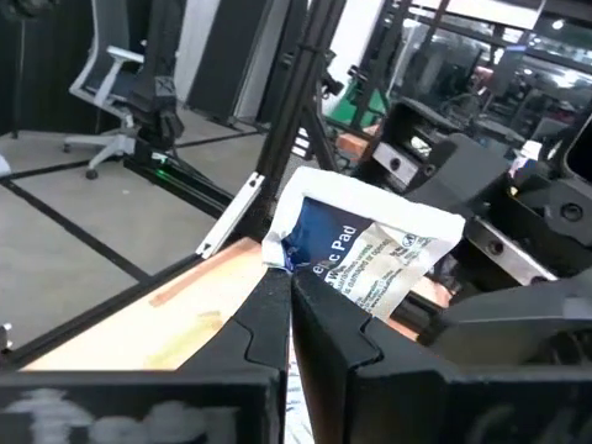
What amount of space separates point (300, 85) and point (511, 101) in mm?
3460

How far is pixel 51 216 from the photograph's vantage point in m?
1.938

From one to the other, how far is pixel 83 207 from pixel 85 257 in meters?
0.465

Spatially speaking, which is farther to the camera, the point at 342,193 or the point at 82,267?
the point at 82,267

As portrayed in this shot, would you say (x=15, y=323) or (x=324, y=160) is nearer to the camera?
(x=324, y=160)

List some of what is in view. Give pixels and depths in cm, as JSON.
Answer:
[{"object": "packet", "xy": [315, 269], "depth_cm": 10.7}]

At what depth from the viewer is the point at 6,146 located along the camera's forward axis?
238.5 centimetres

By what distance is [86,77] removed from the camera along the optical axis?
237.1 cm

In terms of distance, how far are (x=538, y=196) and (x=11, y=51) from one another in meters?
2.890

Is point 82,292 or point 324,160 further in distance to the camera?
point 82,292

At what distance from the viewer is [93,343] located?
0.367 meters

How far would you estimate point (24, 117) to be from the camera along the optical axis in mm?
2468

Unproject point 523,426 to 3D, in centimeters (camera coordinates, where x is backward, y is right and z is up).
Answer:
(-3.9, 2.1, -1.9)

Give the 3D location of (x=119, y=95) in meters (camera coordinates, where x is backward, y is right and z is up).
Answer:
(-2.451, -1.127, 0.806)

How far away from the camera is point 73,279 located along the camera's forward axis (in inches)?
63.49

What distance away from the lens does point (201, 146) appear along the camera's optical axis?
3686 mm

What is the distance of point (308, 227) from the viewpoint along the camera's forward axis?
104mm

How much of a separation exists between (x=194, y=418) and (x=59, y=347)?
38.9 centimetres
